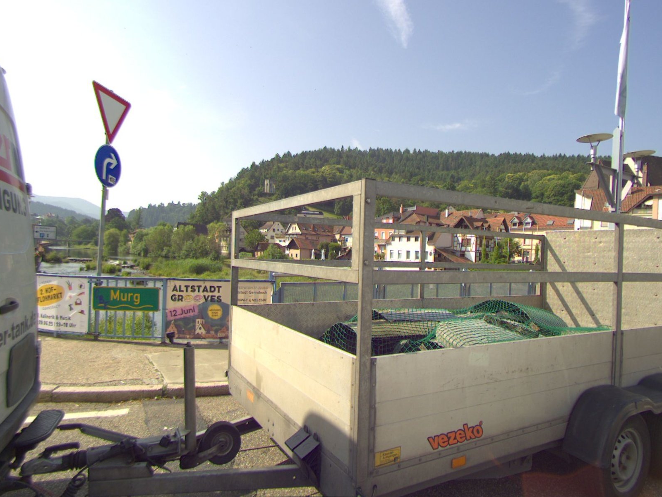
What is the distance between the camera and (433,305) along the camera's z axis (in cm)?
377

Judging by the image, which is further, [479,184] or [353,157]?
[479,184]

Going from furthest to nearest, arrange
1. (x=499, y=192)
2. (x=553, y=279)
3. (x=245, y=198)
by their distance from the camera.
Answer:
(x=553, y=279)
(x=245, y=198)
(x=499, y=192)

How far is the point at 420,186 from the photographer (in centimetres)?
199

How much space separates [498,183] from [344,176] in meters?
1.00

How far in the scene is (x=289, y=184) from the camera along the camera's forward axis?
228cm

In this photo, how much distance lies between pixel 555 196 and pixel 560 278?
3.28 metres

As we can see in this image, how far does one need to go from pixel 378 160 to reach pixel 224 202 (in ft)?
5.99

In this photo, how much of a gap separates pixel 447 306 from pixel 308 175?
2283 millimetres

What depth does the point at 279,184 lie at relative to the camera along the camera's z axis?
2347 millimetres

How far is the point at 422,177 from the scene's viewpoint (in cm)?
193

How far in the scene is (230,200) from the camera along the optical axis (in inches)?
125

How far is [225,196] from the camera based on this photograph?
10.5 ft

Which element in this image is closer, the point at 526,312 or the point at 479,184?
the point at 479,184

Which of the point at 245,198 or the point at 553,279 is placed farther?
the point at 553,279

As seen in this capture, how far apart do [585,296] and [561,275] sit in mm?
350

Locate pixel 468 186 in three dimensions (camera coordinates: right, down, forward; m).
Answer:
(0.69, -0.30, 2.10)

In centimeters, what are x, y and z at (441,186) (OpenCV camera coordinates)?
(53, -29, 199)

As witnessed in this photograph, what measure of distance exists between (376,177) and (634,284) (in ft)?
13.8

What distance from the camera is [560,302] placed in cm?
524

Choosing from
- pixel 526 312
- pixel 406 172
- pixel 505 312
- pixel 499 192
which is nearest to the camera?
pixel 406 172

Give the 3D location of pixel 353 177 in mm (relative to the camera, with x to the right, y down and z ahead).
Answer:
(87, -271, 1620)

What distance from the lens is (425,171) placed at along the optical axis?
6.39ft
